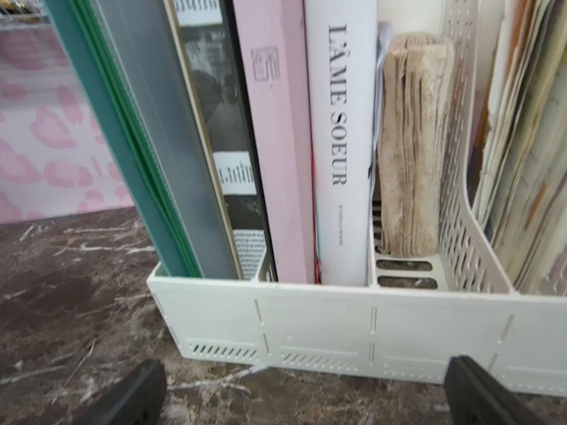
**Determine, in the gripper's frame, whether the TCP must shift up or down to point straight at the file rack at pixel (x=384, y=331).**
Move down.

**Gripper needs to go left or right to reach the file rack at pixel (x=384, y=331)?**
Right, as far as I can tell.

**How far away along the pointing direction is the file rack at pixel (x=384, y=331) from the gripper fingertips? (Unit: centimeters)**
Something like 8.1 centimeters.

